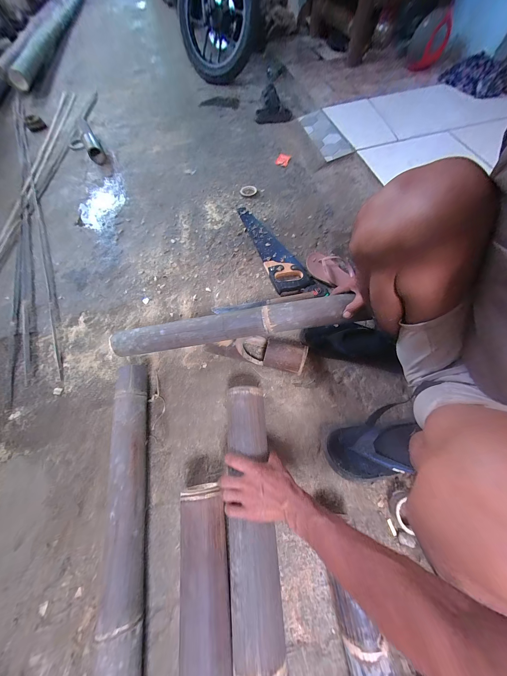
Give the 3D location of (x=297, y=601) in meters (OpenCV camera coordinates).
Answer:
(0.082, 0.494, 0.414)

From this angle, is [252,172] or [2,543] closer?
[2,543]

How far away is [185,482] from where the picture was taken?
507mm

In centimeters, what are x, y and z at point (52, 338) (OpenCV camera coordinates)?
(-62.5, 0.2, 68.8)

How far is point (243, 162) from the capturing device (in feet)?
3.375

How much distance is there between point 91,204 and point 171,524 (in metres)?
1.192

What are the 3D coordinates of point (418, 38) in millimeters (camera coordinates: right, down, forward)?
(792, -1436, 1060)

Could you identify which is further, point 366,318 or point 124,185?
point 124,185

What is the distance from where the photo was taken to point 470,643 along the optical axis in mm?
186

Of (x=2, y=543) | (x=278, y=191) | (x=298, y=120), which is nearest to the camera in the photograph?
(x=2, y=543)

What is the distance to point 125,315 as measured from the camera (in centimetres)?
71.6

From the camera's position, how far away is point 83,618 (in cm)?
42.8

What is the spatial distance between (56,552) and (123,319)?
0.562 m

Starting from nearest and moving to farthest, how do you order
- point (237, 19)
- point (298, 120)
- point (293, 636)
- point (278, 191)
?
1. point (293, 636)
2. point (278, 191)
3. point (298, 120)
4. point (237, 19)

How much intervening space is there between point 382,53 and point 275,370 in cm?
179.2

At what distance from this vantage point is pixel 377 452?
0.476m

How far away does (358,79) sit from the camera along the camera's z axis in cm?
115.9

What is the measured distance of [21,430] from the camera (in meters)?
0.573

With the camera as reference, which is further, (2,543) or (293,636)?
(2,543)

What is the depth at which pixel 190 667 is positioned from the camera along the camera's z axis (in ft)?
1.087

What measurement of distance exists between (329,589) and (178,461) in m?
0.387

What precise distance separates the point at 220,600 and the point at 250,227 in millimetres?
990

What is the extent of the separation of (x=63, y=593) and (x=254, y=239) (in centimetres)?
102.6
